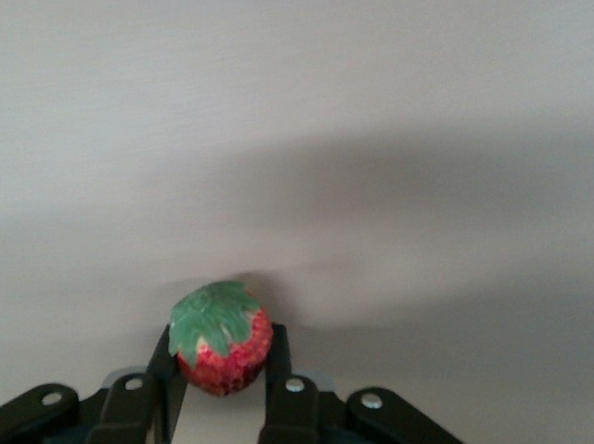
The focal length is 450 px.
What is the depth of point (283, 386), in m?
0.116
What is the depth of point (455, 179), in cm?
14.5
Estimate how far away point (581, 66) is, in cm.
13.7
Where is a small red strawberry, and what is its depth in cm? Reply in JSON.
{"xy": [220, 325], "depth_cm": 12.9}
